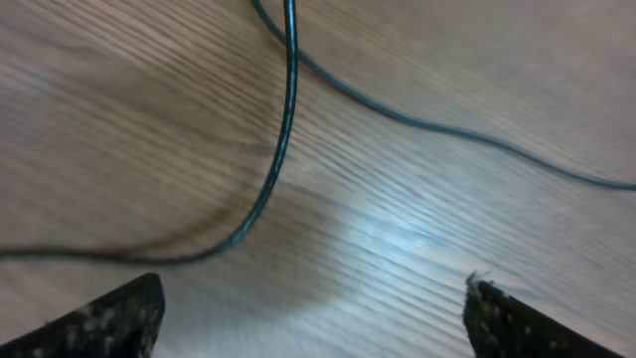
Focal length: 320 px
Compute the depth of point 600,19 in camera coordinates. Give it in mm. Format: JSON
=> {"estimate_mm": 220}
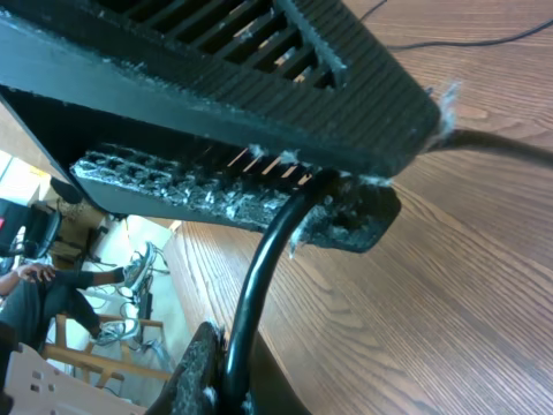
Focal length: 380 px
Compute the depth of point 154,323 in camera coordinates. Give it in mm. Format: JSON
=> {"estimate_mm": 2302}
